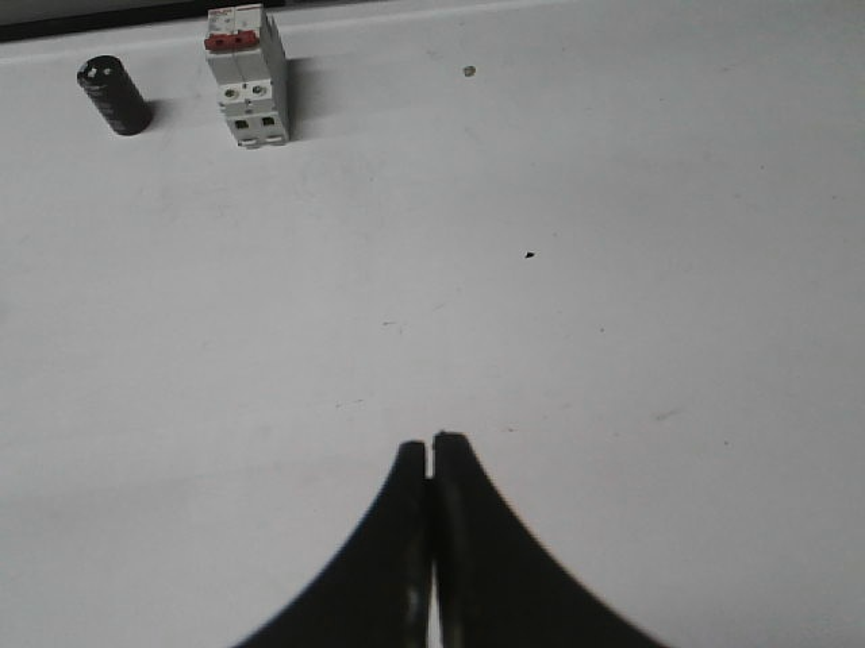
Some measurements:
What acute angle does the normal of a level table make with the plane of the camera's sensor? 64°
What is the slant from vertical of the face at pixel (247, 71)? 3°
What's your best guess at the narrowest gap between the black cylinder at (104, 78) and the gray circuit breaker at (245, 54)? 6.4 centimetres
